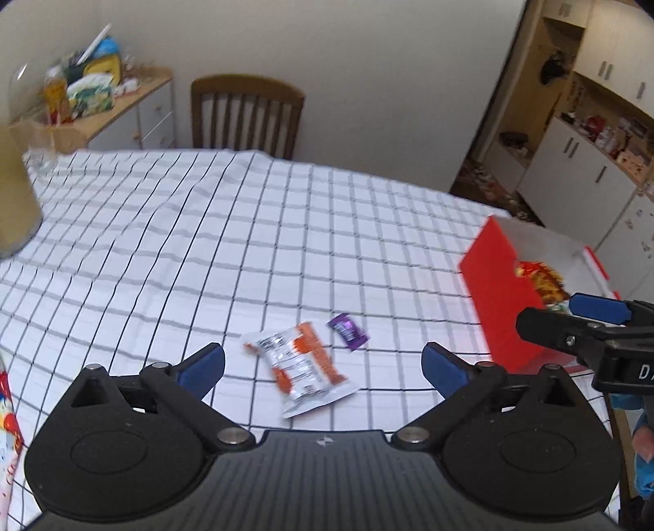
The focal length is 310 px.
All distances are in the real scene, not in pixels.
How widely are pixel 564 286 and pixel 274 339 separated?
1.863ft

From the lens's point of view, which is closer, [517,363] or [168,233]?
[517,363]

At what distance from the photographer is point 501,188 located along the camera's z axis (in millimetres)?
2400

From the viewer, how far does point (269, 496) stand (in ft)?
0.139

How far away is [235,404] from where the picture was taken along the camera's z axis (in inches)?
10.19

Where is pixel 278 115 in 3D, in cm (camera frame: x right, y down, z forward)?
(-16.0, -56.5, 99.2)

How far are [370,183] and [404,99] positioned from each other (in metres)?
0.747

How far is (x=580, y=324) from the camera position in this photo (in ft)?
0.352

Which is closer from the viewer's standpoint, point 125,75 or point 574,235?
point 125,75

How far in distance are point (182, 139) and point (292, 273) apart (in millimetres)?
1068

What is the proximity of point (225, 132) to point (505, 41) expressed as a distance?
1.225 m

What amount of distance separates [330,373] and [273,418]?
6.9 cm

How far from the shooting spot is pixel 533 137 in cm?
225.1

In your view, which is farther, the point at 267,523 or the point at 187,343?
the point at 187,343

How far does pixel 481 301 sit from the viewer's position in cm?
38.5

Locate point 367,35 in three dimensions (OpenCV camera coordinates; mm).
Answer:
(160, -857, 854)

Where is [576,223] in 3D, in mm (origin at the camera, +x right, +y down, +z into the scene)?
(1800, -350, 1595)

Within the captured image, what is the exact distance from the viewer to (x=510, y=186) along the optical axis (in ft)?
7.690

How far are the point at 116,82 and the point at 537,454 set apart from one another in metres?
1.198

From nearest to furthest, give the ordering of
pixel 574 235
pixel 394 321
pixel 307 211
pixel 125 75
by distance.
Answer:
pixel 394 321, pixel 307 211, pixel 125 75, pixel 574 235

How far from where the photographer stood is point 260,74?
94.9 cm

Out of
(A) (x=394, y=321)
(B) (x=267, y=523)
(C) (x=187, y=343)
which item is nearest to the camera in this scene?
(B) (x=267, y=523)

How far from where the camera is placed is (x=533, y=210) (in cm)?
208.4
